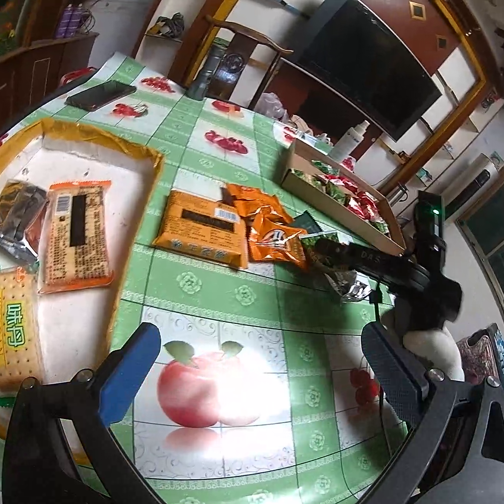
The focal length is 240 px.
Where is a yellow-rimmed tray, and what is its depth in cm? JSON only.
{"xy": [98, 134], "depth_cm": 20.5}
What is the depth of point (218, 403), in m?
0.16
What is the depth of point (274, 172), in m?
0.43
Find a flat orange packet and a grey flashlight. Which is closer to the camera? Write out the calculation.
Flat orange packet: at (202, 229), depth ~ 23.4 cm
Grey flashlight: at (204, 76), depth ~ 43.8 cm
Compare the depths: 23.4 < 43.8
Closer: flat orange packet
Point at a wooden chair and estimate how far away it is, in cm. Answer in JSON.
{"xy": [241, 58], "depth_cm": 83.8}
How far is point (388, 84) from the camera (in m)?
1.23
